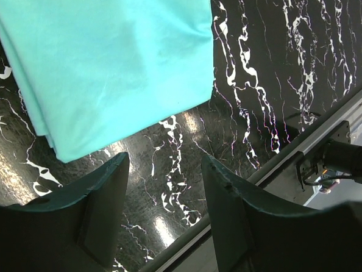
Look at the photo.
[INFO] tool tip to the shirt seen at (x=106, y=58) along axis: 13.2 cm
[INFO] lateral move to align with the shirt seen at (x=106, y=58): 6.3 cm to the left
